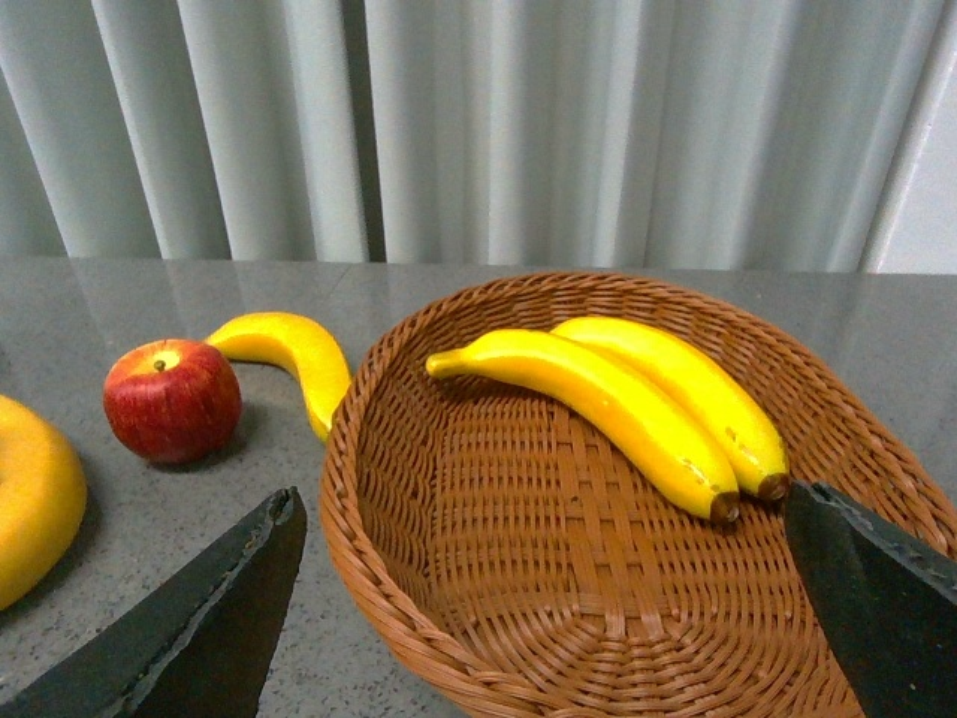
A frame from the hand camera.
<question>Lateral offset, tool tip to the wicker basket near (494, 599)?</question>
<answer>left 0.2 cm</answer>
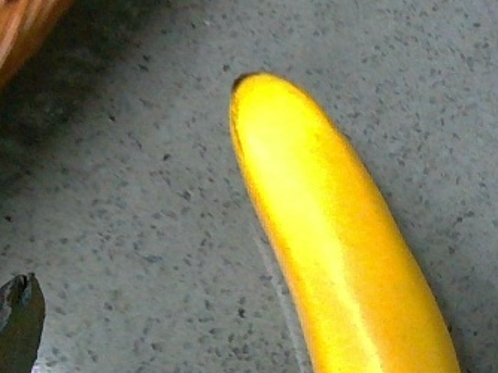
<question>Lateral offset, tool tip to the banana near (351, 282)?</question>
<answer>right 2.7 cm</answer>
